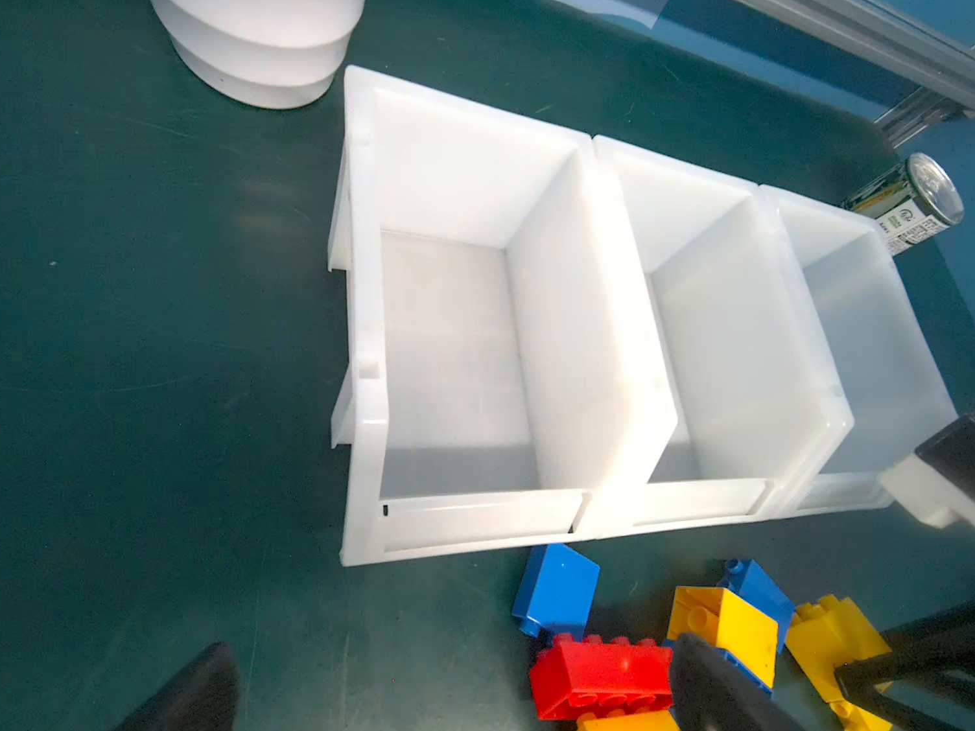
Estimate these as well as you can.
What's the spacing between the jaw tips and the white flower pot near x=260, y=33? Roughly is fine. Reply in plain English.
Answer: The white flower pot near x=260, y=33 is 25 cm away.
What's the spacing between the jaw tips and the yellow lego near x=710, y=614? Roughly is fine. Reply in plain English.
Answer: The yellow lego near x=710, y=614 is 20 cm away.
What's the spacing between the jaw tips and the blue lego near x=559, y=579? Roughly is fine. Reply in plain English.
Answer: The blue lego near x=559, y=579 is 13 cm away.
